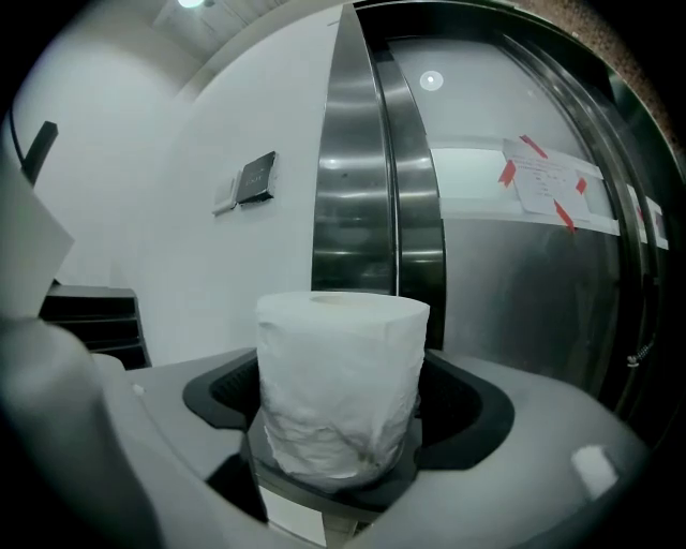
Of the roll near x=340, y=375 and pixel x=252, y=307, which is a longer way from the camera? Pixel x=252, y=307.
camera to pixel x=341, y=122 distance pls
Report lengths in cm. 15.8 cm.
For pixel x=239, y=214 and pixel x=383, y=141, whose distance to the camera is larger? Pixel x=239, y=214.
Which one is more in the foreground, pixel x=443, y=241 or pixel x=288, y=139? Pixel x=288, y=139.
